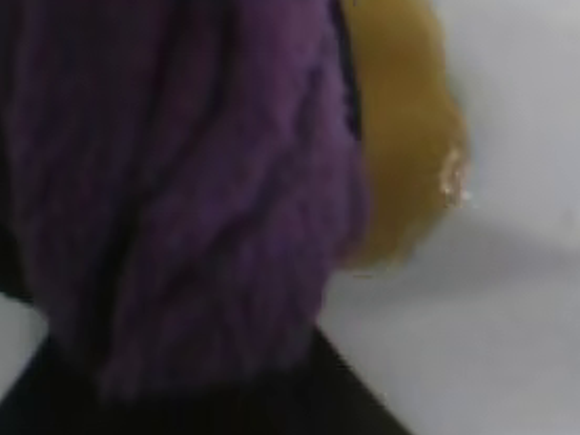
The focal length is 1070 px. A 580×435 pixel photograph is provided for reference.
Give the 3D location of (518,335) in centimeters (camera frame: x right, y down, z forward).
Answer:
(3.2, 1.6, 16.1)

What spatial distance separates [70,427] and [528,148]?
0.090 meters

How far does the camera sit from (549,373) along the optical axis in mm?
161

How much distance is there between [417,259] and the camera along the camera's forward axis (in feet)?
0.526

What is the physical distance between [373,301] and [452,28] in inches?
1.61

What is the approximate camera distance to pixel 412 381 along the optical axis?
0.533 ft

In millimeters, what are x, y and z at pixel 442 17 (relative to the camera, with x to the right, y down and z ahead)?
(22, -28, 155)

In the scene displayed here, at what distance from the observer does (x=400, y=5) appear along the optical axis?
0.502ft

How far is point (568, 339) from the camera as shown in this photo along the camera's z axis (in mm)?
160

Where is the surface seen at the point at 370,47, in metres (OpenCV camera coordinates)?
(0.011, -0.024, 0.152)

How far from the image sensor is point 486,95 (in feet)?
0.514

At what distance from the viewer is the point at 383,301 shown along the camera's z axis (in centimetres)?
16.1

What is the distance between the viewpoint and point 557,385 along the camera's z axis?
0.161m

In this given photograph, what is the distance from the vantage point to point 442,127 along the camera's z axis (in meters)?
0.155
